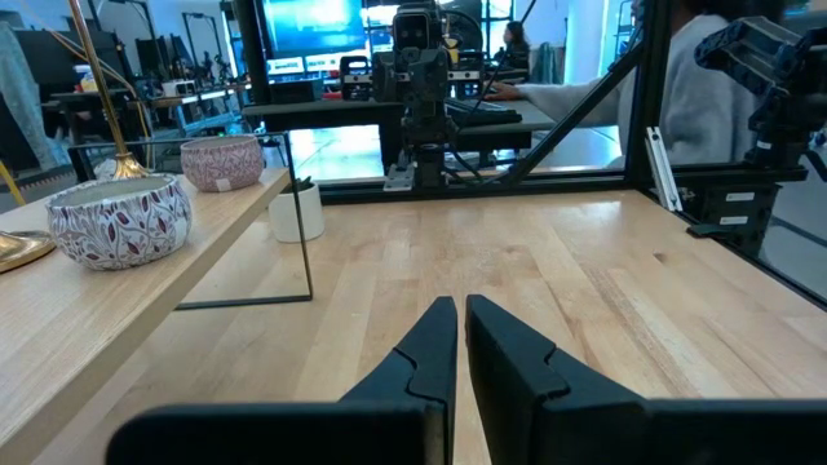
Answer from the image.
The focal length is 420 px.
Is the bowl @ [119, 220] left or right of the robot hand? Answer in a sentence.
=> The lateral correction needed for the bowl @ [119, 220] is to the left.
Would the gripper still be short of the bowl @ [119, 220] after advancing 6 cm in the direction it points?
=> yes
